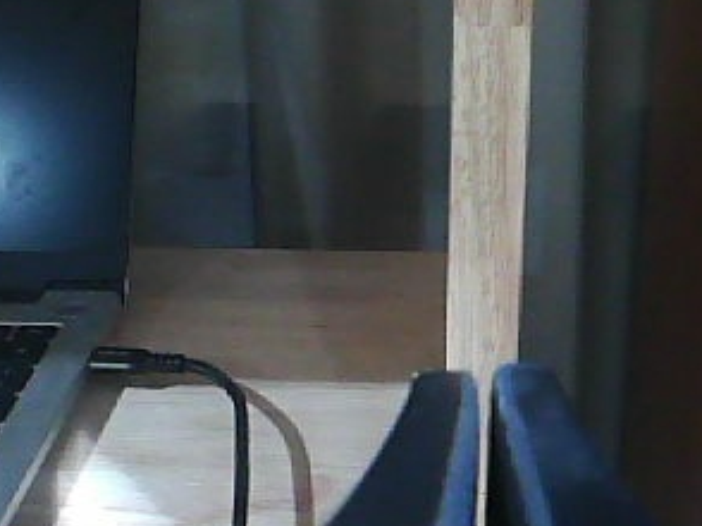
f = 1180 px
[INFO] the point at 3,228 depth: 55.0 centimetres
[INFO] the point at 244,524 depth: 38.7 centimetres
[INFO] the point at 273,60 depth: 68.2 centimetres
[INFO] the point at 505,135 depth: 25.5 centimetres
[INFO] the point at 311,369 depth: 51.4 centimetres
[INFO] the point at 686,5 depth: 61.6 centimetres
